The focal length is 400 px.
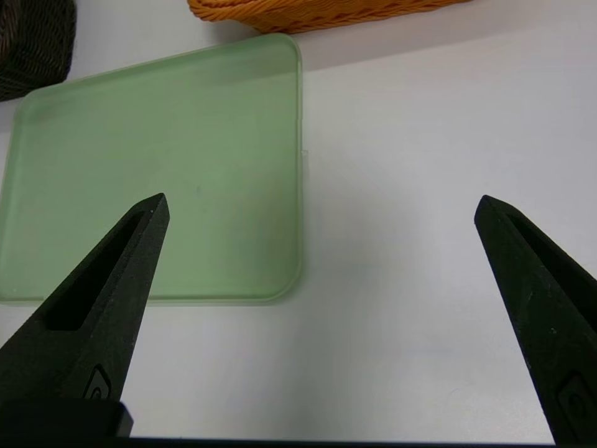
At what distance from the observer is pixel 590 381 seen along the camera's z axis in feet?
0.233

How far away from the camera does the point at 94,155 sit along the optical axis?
457 millimetres

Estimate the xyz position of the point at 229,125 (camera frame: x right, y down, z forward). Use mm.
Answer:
(-71, -101, 412)

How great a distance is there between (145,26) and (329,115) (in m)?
0.278

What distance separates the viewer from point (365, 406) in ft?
1.020

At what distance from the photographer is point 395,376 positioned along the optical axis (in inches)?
12.22

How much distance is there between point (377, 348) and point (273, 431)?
0.109m

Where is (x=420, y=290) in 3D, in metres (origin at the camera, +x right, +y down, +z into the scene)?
(0.096, 0.053, 0.320)

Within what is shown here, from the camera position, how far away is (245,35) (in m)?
0.437

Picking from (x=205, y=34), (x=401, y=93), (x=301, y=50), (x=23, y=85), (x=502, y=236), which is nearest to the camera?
(x=502, y=236)

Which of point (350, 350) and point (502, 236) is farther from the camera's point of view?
point (350, 350)

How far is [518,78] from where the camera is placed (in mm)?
339

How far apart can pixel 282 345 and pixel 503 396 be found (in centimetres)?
16.9

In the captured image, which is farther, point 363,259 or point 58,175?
point 58,175

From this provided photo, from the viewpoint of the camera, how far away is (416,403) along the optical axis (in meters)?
0.302

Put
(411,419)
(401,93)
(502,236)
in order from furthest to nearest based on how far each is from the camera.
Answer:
(401,93), (411,419), (502,236)

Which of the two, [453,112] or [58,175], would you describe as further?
[58,175]

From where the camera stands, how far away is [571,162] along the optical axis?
0.312 meters

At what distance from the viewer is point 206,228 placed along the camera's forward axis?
1.280 ft

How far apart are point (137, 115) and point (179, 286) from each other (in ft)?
0.681

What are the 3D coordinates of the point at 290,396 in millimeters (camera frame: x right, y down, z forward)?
(-7, 141, 329)

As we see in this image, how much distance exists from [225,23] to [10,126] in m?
0.322
